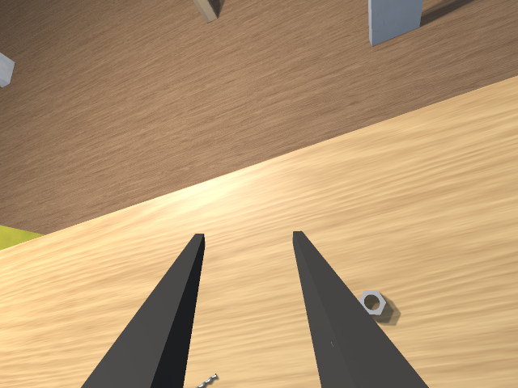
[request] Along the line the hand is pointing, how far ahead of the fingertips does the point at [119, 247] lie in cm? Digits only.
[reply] 21.7
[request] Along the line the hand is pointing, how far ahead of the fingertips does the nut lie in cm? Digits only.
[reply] 8.1
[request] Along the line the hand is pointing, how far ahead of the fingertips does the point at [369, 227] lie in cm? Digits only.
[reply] 13.0
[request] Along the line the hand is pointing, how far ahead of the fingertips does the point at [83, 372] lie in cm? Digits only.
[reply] 12.3
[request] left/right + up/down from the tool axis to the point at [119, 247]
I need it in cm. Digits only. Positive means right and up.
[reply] -16.6, -15.2
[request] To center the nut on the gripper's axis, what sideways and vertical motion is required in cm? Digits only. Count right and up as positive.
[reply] 10.7, -11.2
